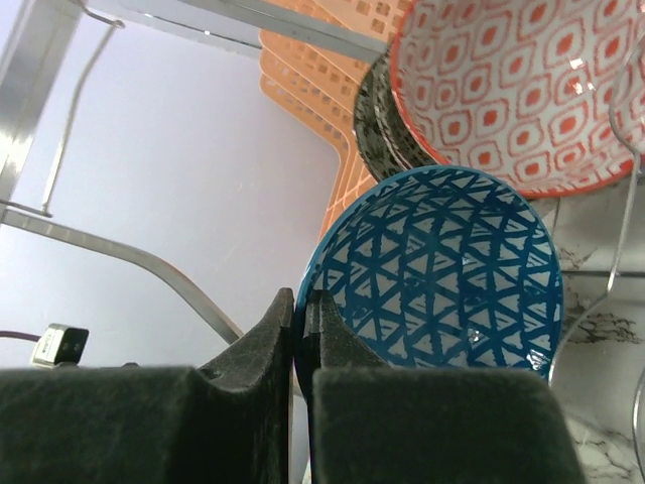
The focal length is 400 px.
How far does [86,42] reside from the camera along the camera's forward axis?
0.693m

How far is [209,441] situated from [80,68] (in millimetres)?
846

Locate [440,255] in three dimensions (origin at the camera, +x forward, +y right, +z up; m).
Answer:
(0.185, 0.054, -0.005)

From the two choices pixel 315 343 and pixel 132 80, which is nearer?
pixel 315 343

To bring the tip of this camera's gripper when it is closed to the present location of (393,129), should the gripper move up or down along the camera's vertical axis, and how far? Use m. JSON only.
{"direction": "up", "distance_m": 0.074}

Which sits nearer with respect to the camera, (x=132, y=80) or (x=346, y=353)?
(x=346, y=353)

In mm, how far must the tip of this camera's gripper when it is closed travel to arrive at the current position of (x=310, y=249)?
599

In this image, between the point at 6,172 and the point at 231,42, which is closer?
the point at 6,172

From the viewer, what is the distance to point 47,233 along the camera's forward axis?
259mm

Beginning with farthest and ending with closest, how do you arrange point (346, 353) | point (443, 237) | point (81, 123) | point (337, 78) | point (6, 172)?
point (81, 123)
point (337, 78)
point (6, 172)
point (443, 237)
point (346, 353)

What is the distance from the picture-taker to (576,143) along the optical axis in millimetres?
187

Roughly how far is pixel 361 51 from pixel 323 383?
33.2 cm

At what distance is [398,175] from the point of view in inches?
5.72

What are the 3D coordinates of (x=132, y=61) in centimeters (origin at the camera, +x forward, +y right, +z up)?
(70.8, -34.6, 33.0)

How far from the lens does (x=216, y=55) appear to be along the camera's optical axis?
0.733 meters

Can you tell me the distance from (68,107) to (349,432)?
2.740 feet

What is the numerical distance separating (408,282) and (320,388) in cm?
15.6

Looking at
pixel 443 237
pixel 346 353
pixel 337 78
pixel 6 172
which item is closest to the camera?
pixel 346 353

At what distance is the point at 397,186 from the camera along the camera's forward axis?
0.153 metres

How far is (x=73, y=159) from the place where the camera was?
68.8 centimetres

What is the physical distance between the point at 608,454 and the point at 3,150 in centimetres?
37.5

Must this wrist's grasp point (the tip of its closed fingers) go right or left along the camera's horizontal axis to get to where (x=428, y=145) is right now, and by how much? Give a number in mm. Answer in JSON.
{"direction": "right", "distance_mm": 49}

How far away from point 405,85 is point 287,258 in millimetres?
581

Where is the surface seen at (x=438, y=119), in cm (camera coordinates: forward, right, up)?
(20.1, 5.8, 6.3)

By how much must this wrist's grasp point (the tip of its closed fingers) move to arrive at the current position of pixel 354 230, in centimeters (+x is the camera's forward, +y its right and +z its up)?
(1.7, 1.9, 2.4)

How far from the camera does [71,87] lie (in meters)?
0.689

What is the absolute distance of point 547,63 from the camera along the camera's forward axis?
198mm
